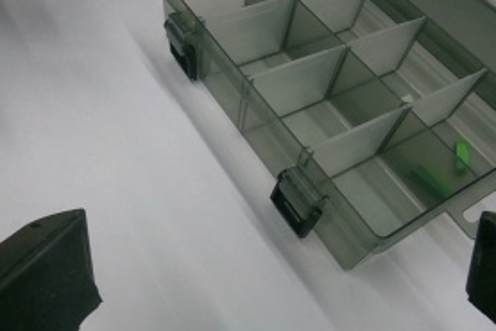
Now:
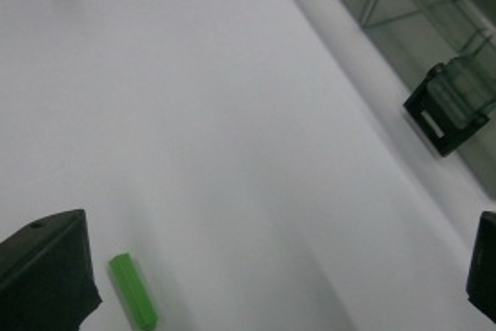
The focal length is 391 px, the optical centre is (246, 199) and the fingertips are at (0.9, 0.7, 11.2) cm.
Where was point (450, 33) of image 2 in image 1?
[287, 146]
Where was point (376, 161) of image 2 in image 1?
[250, 246]
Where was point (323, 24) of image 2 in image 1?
[209, 130]
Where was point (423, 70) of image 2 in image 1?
[276, 173]
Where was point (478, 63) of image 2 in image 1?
[307, 172]
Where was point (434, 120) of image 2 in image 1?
[292, 209]
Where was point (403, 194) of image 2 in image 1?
[272, 271]
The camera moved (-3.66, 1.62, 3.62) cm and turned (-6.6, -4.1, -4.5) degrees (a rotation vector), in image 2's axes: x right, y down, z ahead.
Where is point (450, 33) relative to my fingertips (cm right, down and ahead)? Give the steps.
Same point in image 1: (287, 146)
Lens distortion: small
Without the rotation = (287, 146) rotated by (6.6, 4.1, 4.5) degrees = (323, 103)
Shift in x = 323 - 450 = -127 px
Pixels from centre = 323 - 246 = 77 px
Depth = (focal length * move right - pixels from centre * move ahead) / shift = (391 * (-3.66) - 77 * 3.62) / (-127) = (-1431.06 - 278.74) / (-127) = -1709.8 / (-127) = 13.5 cm
Right of the camera = (x - centre x) * depth / focal length = (450 - 246) * 13.5 / 391 = 7.0 cm
Down from the camera = (y - centre y) * depth / focal length = (33 - 199) * 13.5 / 391 = -5.7 cm
Offset = (right, down, depth) - fingertips = (7.0, -5.7, 13.5) - (0.9, 0.7, 11.2) = (6.1, -6.4, 2.3) cm
Between the fingers? no
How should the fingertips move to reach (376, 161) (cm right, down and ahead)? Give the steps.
Same point in image 1: (250, 246)
Lens distortion: small
Without the rotation = (250, 246) rotated by (6.6, 4.1, 4.5) degrees = (276, 202)
Shift in x = 276 - 376 = -100 px
Pixels from centre = 276 - 246 = 30 px
Depth = (focal length * move right - pixels from centre * move ahead) / shift = (391 * (-3.66) - 30 * 3.62) / (-100) = (-1431.06 - 108.6) / (-100) = -1539.66 / (-100) = 15.4 cm
Right of the camera = (x - centre x) * depth / focal length = (376 - 246) * 15.4 / 391 = 5.1 cm
Down from the camera = (y - centre y) * depth / focal length = (161 - 199) * 15.4 / 391 = -1.5 cm
Offset = (right, down, depth) - fingertips = (5.1, -1.5, 15.4) - (0.9, 0.7, 11.2) = (4.2, -2.2, 4.2) cm
Between the fingers? no
